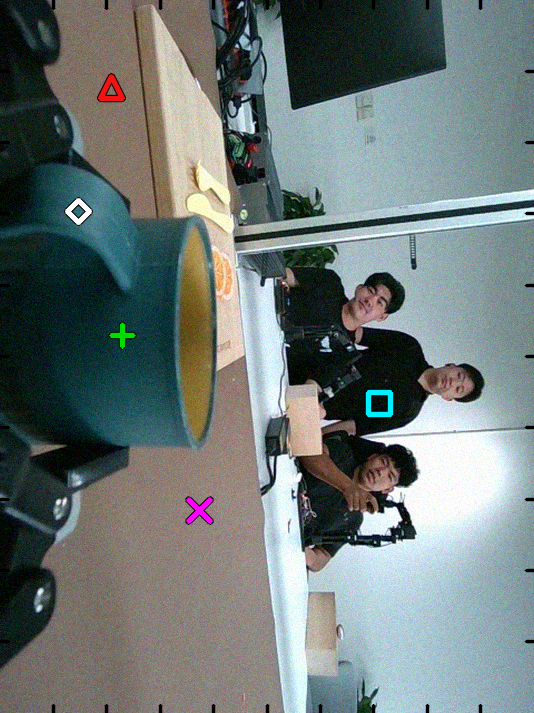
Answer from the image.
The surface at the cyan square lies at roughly 189.7 cm from the camera.
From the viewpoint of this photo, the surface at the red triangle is 31.2 cm away.
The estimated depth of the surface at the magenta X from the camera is 42.7 cm.
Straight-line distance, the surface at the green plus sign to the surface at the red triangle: 29.1 cm.
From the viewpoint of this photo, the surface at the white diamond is 9.1 cm away.
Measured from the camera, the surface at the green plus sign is 10.8 cm away.
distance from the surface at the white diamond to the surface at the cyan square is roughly 190.3 cm
